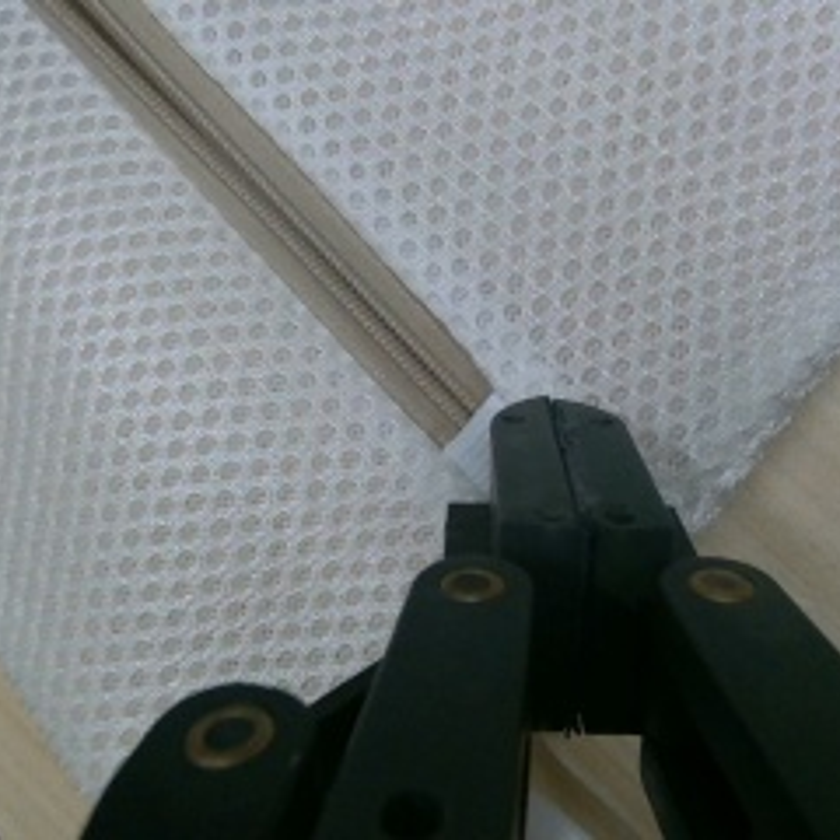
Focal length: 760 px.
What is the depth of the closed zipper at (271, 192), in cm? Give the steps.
True size ≈ 1.4 cm
Endpoints: (236, 225), (298, 168)
Apparent size = √((298 − 236)² + (225 − 168)²) = 84 px
Distance from the camera = focal length × true size ÷ apparent size = 760 × 1.4 ÷ 84 = 12.7 cm
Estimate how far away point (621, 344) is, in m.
0.113
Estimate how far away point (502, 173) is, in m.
0.118
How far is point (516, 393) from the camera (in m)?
0.114
